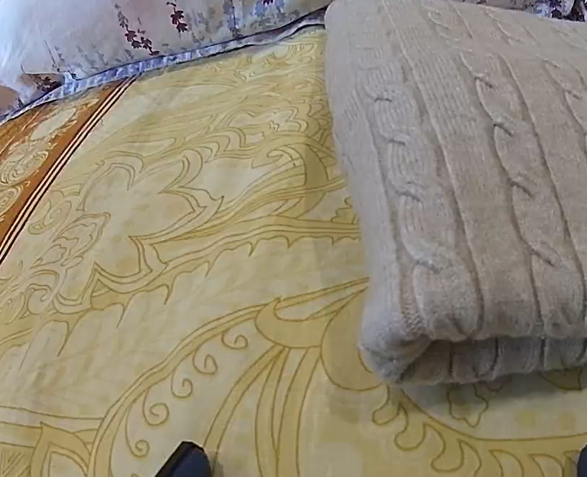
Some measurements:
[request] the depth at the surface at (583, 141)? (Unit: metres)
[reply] 0.101 metres.
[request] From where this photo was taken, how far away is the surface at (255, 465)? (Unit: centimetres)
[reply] 10.6 centimetres.
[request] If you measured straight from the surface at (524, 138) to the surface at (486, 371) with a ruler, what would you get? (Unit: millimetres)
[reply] 62 millimetres.
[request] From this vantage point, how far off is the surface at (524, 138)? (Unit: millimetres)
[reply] 102 millimetres.
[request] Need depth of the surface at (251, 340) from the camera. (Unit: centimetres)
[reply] 13.4 centimetres.
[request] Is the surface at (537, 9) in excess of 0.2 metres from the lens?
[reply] Yes.
